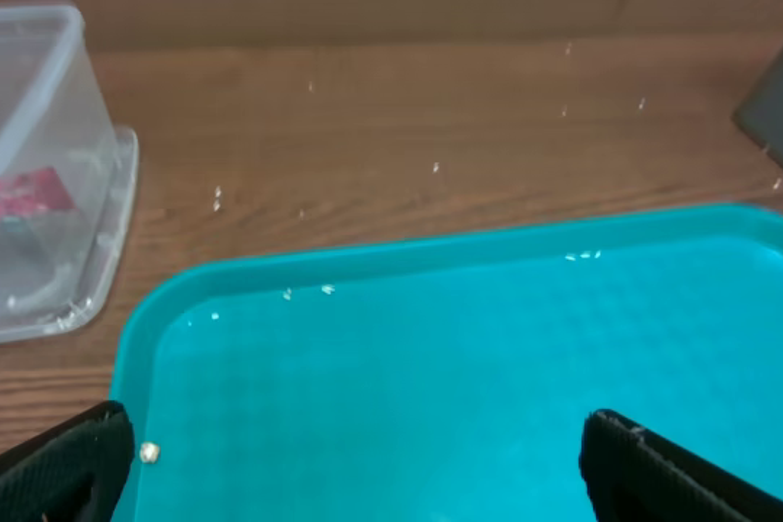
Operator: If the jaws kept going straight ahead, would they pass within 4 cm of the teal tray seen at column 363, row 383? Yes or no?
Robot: no
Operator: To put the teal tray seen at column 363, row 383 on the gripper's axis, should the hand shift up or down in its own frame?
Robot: down
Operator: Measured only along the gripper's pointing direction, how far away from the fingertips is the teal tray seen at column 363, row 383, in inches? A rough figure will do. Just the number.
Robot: 5
